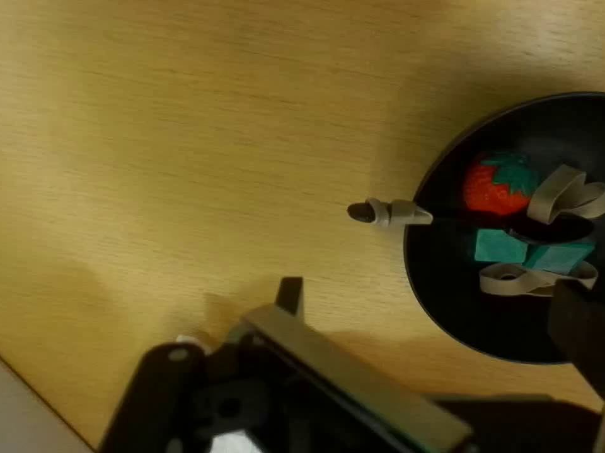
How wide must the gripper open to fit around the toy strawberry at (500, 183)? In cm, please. Maybe 4.2 centimetres.
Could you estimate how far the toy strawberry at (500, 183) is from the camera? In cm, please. Roughly 27.1 centimetres.
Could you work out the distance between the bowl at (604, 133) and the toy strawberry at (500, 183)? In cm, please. approx 7.3 centimetres
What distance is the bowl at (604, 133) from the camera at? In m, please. It's 0.279 metres away.
